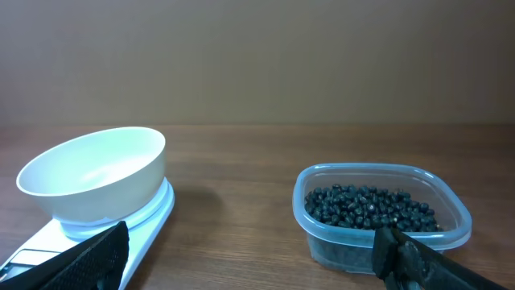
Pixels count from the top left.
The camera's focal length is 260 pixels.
To widen the gripper's gap from the white bowl located at column 93, row 178, is a move to the left or to the right needed?

Right.

In screen terms, is the white scale located at column 59, row 236 up or down from the white bowl located at column 93, row 178?

Down.

Assuming the camera doesn't move, which way should the white scale located at column 59, row 236 be pushed sideways so it sits in the horizontal centre of the image?

Right.

In the direction the gripper is pointing, would moving 10 in leave the fingertips short of the white scale located at column 59, row 236?

No.

